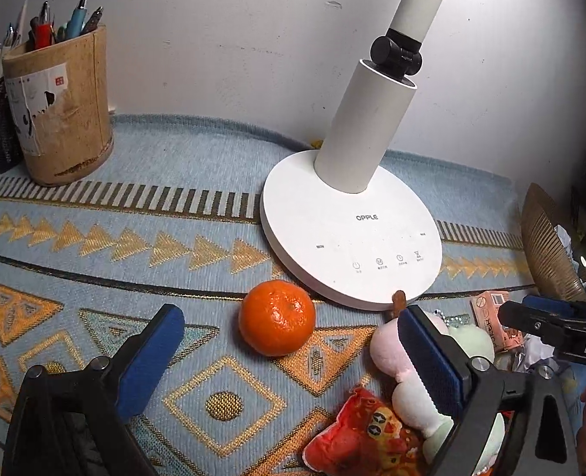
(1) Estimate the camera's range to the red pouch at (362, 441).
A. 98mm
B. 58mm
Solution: A
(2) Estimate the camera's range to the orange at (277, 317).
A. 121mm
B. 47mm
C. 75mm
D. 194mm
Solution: A
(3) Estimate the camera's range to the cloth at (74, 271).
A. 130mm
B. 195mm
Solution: A
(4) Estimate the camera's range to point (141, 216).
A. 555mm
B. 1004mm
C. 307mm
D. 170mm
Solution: D
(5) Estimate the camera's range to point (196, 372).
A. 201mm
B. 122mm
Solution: B
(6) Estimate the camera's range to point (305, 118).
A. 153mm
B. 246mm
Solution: B
